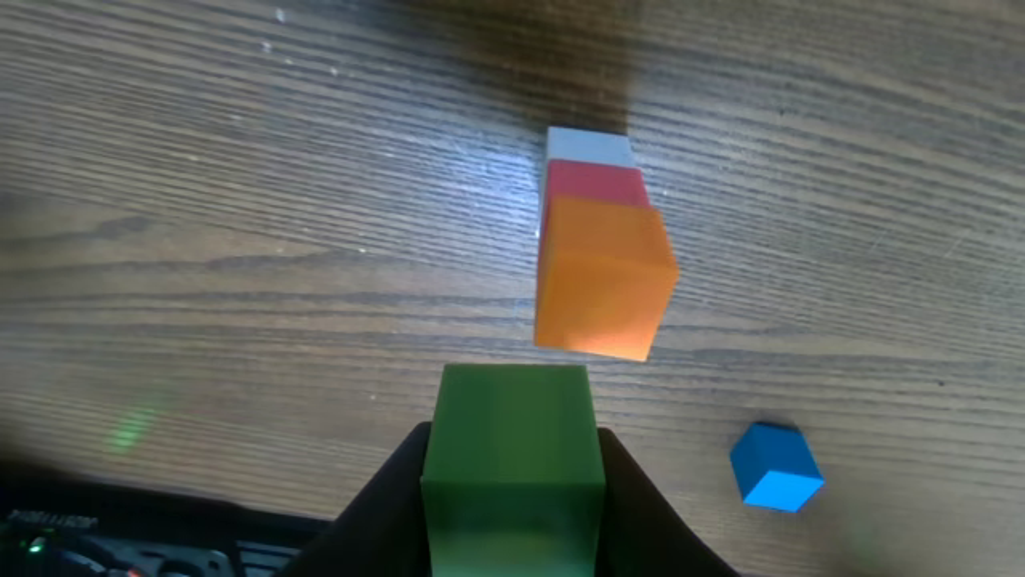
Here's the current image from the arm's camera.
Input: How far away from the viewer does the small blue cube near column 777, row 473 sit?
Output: 22.6cm.
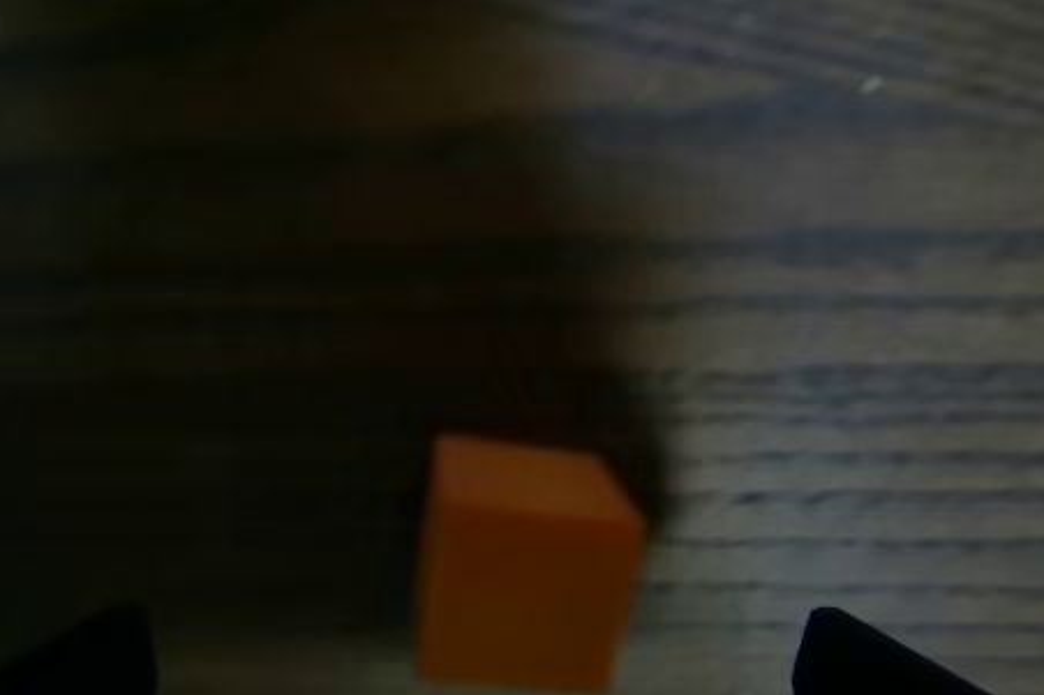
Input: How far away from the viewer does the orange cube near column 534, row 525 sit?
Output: 9.3cm.
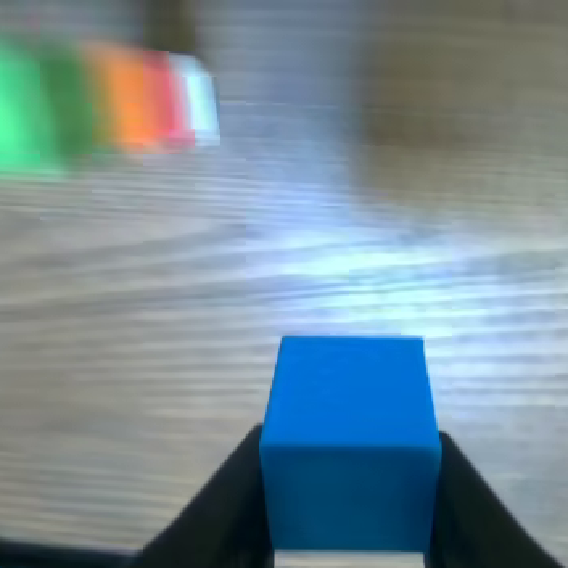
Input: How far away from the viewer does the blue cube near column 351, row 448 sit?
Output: 7.7cm.
